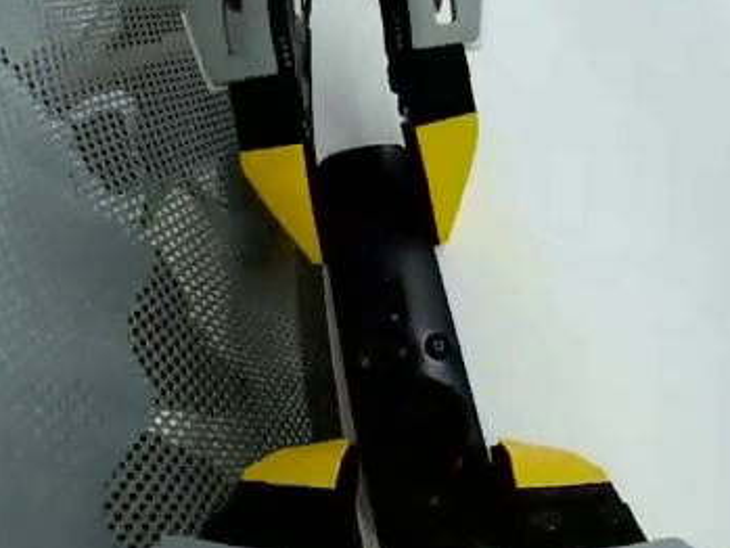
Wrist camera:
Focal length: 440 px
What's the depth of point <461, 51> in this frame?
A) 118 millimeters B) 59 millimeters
A
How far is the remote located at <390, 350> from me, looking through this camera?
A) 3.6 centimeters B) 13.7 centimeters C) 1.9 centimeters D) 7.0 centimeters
B
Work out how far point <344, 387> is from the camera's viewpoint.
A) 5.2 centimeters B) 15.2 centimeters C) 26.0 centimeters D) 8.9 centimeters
B
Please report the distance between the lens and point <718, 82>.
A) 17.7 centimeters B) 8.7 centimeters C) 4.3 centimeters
A
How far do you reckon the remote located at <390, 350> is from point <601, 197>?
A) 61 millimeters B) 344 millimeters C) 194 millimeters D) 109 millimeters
D
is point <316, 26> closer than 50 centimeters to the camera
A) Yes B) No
A
